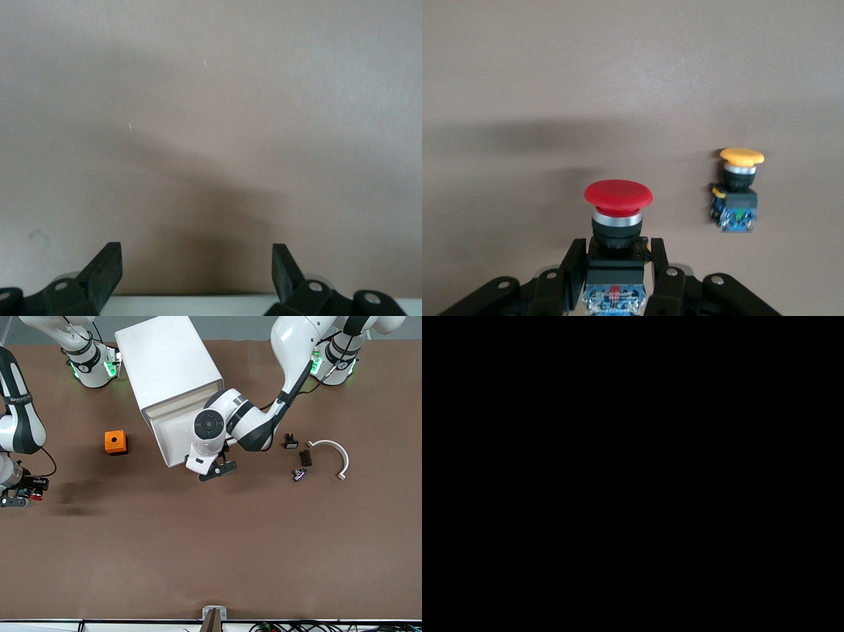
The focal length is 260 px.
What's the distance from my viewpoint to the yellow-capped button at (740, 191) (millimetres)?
241
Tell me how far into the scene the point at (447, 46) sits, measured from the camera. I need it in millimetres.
210
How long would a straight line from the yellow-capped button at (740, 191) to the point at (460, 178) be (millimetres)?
261
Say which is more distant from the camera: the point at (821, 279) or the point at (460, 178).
point at (821, 279)
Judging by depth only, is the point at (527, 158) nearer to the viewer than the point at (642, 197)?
Nope
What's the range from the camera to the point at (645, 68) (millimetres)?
231
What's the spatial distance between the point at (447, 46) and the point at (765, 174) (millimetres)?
317
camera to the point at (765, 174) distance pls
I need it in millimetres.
266
